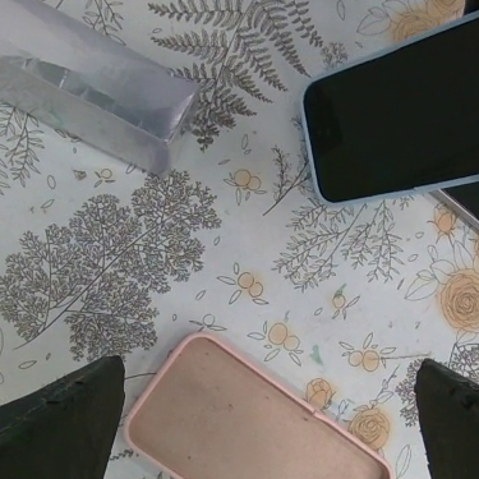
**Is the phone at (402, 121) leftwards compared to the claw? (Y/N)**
N

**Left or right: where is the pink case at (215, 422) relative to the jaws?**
Left

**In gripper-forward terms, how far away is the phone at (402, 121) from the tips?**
6.2 inches

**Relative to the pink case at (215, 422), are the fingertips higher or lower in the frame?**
Higher

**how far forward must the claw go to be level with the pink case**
2.0 inches

